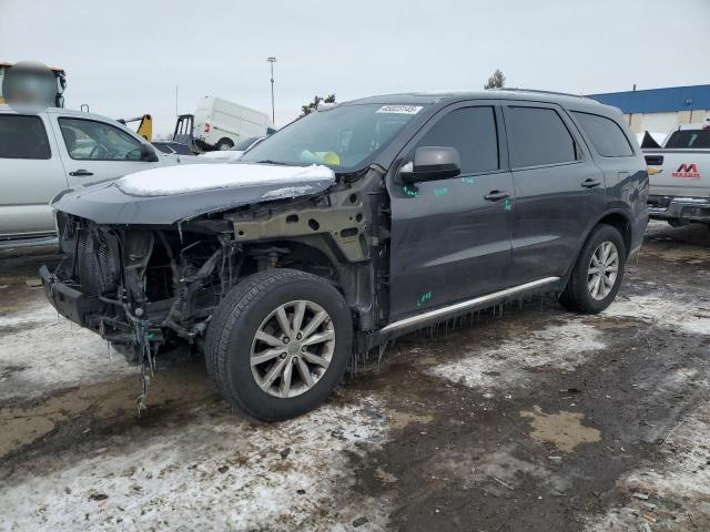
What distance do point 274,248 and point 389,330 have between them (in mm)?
891

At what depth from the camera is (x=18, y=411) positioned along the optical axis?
3248 millimetres

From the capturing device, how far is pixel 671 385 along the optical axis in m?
3.70

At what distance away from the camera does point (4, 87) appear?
11555 millimetres

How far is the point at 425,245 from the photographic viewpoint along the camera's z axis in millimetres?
3537

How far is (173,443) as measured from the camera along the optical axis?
9.49 feet

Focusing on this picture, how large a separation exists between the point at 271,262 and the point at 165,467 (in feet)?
3.75

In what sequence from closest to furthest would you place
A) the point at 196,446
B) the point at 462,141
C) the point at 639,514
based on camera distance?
the point at 639,514 → the point at 196,446 → the point at 462,141

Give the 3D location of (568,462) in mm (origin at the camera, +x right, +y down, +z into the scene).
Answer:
(1016, 937, 2770)

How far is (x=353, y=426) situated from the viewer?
10.1 feet

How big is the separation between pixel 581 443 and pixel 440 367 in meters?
1.13

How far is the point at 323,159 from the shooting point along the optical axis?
3711 mm

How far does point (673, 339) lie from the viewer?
455cm

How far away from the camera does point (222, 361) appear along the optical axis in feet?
9.26

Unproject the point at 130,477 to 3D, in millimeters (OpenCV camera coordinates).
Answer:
(-1006, 946, 2607)

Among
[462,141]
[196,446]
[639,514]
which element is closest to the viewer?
[639,514]

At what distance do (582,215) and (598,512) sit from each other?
2.78m

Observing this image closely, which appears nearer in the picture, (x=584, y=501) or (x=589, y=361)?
(x=584, y=501)

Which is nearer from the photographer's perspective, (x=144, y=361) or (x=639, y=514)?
(x=639, y=514)

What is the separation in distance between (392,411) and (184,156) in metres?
5.76

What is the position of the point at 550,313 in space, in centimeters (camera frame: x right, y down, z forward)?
(176, 42, 523)

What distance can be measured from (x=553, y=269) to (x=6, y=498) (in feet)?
12.5
